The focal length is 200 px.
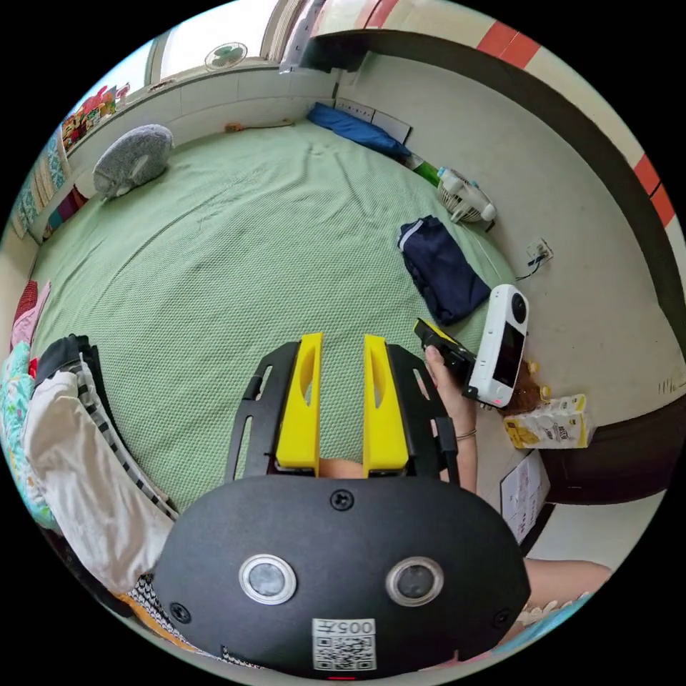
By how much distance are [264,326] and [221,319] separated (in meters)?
0.09

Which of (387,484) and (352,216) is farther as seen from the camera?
(352,216)

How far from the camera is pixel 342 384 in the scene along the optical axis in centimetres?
39.8

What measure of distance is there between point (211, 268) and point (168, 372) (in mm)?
248

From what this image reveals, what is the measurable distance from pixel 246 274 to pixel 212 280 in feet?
0.26

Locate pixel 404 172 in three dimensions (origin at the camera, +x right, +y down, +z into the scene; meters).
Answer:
(0.287, -0.860, 0.739)

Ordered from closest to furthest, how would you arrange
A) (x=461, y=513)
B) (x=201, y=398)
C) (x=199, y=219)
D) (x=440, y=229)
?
1. (x=461, y=513)
2. (x=201, y=398)
3. (x=199, y=219)
4. (x=440, y=229)

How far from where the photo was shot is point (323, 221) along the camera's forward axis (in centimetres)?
49.0

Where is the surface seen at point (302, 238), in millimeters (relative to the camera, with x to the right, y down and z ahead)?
(-108, -276, 457)

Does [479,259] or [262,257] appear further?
[479,259]

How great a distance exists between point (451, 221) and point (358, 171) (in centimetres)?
43.3

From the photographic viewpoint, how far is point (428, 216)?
1.925 ft

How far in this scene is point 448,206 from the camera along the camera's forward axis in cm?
68.8

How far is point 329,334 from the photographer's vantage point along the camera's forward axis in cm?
41.5

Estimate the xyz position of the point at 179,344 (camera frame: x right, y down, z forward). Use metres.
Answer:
(-0.334, -0.007, 0.322)

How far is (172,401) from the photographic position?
0.29m

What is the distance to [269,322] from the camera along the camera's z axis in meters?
0.39

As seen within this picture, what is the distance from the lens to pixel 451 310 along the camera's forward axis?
51.6cm

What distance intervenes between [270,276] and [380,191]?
0.56 metres

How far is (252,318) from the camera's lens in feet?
1.24

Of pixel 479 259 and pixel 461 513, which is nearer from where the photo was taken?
pixel 461 513

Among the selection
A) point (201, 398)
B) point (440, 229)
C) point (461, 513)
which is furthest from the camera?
point (440, 229)

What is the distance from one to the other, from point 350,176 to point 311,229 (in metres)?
0.39
